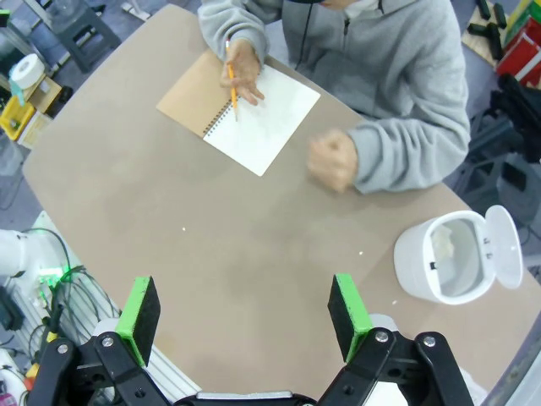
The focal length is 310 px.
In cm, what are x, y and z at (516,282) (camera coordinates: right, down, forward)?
(30.9, 9.1, 29.1)

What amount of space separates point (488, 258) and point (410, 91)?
34.6 centimetres

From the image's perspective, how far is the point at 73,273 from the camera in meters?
0.69

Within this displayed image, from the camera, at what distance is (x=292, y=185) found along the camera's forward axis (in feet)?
1.82

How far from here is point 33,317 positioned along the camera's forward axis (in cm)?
68.9

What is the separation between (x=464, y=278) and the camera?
445mm

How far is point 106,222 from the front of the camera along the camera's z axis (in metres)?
0.57

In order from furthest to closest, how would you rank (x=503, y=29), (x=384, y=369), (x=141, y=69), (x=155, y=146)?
(x=503, y=29) → (x=141, y=69) → (x=155, y=146) → (x=384, y=369)

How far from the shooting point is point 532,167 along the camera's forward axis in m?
0.99

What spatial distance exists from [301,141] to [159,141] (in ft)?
0.94

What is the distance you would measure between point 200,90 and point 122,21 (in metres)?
1.77

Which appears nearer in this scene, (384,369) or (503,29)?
(384,369)

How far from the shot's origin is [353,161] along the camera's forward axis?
0.47m

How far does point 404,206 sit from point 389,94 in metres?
0.28

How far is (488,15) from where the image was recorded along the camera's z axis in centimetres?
152.1

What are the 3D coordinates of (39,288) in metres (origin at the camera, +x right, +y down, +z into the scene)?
(-0.614, 0.208, 0.633)

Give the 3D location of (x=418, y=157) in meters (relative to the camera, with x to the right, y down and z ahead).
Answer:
(0.246, -0.087, 0.469)

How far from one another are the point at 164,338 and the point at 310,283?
0.960 feet

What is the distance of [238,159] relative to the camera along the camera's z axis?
22.50 inches

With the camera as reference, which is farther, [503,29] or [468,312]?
[503,29]

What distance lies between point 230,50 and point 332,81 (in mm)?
357

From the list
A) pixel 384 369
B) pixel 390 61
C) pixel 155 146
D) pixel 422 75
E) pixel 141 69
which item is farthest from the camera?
pixel 141 69
